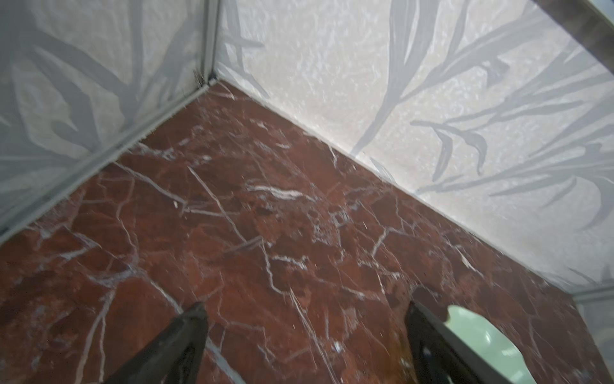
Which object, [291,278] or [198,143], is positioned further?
[198,143]

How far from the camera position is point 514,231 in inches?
22.91

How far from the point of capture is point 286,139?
45.5cm

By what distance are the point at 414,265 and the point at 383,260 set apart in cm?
7.7

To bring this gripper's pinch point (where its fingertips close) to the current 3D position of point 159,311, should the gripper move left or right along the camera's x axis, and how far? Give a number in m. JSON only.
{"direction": "left", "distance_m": 0.154}

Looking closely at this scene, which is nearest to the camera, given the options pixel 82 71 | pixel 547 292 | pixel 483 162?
pixel 82 71

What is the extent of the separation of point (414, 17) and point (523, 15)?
0.509ft

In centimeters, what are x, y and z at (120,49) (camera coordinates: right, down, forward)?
(-25.7, -18.4, 29.7)

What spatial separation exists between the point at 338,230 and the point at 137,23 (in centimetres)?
42.2

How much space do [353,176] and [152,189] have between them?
0.369 meters

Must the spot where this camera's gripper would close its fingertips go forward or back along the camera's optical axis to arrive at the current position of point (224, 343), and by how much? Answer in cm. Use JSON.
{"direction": "forward", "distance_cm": 14.3}

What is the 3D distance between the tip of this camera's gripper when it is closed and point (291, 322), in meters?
0.212

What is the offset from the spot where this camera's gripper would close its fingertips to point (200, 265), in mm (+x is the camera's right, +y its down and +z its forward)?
(-130, 35, 172)

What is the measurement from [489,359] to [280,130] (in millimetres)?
515

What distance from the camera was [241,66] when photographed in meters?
0.477

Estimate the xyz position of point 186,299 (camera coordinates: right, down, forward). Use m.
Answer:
(-0.135, 0.114, 0.243)

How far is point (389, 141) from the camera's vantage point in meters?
0.509

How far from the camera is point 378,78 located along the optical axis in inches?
16.89

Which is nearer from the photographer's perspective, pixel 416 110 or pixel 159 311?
pixel 159 311

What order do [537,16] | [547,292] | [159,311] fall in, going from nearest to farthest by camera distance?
1. [159,311]
2. [537,16]
3. [547,292]

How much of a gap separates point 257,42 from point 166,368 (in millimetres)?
503

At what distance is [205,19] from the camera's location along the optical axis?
0.402 m

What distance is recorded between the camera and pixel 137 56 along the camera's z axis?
12.88 inches

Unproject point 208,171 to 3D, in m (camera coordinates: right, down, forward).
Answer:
(-0.153, -0.030, 0.338)

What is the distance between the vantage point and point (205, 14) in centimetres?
39.8

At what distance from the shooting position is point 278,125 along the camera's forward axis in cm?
46.5

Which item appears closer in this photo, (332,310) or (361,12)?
(332,310)
